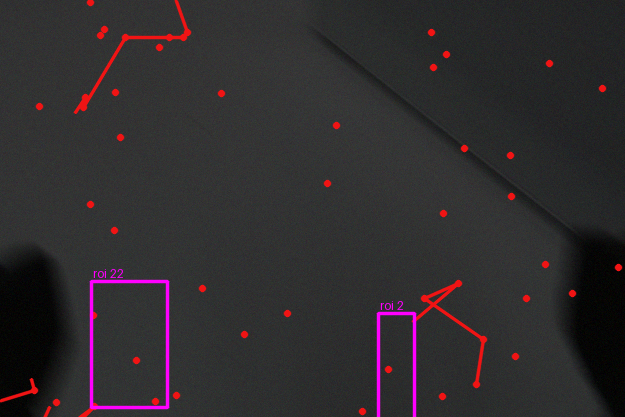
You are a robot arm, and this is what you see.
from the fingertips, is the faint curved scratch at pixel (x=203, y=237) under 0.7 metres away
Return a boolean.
true
